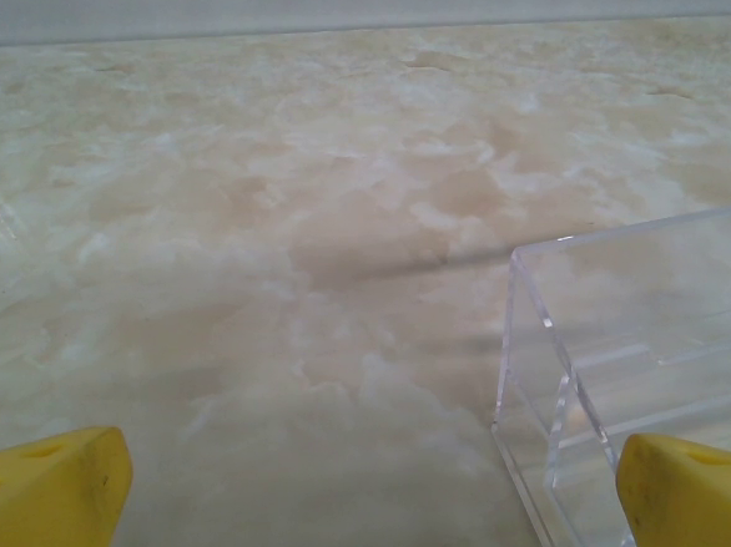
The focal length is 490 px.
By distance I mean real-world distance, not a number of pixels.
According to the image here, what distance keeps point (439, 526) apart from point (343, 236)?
0.13 meters

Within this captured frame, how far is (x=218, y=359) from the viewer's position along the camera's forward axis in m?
0.18

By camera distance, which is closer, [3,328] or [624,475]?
[624,475]

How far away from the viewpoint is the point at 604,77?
32.8cm

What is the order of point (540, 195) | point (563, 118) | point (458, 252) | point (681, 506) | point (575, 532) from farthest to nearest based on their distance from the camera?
point (563, 118), point (540, 195), point (458, 252), point (575, 532), point (681, 506)

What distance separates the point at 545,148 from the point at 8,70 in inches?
14.13

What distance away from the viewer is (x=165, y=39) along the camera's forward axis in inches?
14.96

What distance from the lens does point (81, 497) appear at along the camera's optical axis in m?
0.08

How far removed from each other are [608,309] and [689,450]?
0.416 ft

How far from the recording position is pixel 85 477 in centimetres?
8.2

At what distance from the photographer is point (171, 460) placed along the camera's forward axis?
0.520ft

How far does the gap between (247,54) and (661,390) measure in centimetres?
32.8

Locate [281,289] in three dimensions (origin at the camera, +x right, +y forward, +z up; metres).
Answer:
(-0.035, 0.206, -0.007)

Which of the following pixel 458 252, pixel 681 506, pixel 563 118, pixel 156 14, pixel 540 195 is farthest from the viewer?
pixel 156 14

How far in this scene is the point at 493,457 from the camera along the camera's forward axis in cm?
15.9

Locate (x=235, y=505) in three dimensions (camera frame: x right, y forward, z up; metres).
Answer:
(-0.040, 0.149, -0.071)

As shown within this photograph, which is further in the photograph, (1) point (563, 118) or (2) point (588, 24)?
(2) point (588, 24)

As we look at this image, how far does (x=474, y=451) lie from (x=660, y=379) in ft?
0.25

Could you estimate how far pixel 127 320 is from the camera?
0.20 meters

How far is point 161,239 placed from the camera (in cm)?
22.6

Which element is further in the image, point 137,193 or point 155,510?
point 137,193

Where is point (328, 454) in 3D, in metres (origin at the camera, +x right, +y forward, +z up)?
(-0.012, 0.160, -0.059)

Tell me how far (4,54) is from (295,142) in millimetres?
247
